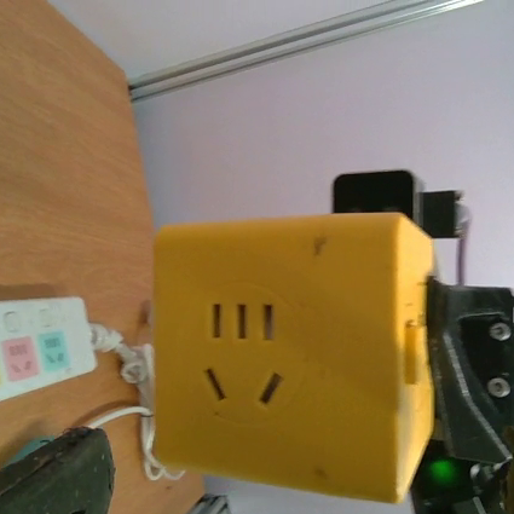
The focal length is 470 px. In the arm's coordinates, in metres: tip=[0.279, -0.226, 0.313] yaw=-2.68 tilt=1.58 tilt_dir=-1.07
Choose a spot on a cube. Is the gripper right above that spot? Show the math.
Cube: at (288, 357)
Spot straight below the gripper: (305, 454)
Error right in the image ≈ -0.017 m
Error up in the image ≈ 0.011 m
Image right, in the arm's axes = (cos(yaw), sin(yaw)) = (cos(-2.68), sin(-2.68)) = (-0.895, -0.445)
Image up, in the arm's axes = (-sin(yaw), cos(yaw)) = (0.445, -0.895)
Move = error right * image right + error up * image up = -0.017 * (-0.895, -0.445) + 0.011 * (0.445, -0.895) = (0.020, -0.002) m
Goal = tip + move = (0.279, -0.226) + (0.020, -0.002) = (0.299, -0.228) m
Length of the move = sqrt(0.020^2 + (-0.002)^2) = 0.02010 m
Lined up (within 0.02 m)? 0.02010 >= 0.02, so no
